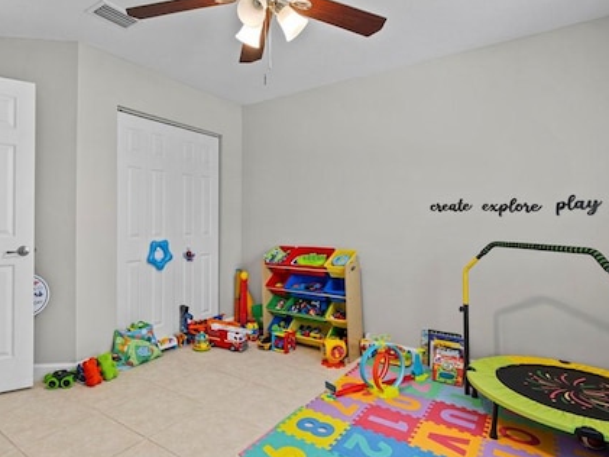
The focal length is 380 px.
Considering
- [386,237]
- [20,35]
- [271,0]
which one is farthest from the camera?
[386,237]

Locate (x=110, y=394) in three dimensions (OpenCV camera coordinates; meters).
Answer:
(-1.36, 1.15, 2.48)

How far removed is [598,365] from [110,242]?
143 inches

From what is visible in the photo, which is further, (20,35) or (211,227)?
(211,227)

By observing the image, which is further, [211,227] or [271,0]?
[211,227]

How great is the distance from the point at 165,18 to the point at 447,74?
226 centimetres

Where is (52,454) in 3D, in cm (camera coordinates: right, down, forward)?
(-129, 116, 179)

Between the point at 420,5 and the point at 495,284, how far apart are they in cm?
207

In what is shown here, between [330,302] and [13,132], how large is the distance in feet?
9.55

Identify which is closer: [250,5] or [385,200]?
[250,5]

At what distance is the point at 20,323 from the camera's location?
2.44 metres

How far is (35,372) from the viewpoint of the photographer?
102 inches

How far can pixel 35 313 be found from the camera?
8.58ft

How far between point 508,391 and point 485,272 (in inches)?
42.5

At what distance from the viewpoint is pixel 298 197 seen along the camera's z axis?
4.00 m

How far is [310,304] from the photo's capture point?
12.3ft

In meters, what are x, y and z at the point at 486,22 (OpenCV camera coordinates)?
(1.21, -1.41, 2.77)

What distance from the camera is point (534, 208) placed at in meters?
3.01

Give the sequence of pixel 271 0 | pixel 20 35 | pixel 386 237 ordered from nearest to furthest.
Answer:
pixel 271 0
pixel 20 35
pixel 386 237

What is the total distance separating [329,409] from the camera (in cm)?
247

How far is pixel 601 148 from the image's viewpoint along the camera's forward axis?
2829 millimetres

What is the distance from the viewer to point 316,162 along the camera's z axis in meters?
3.90

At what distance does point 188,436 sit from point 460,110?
10.1 feet
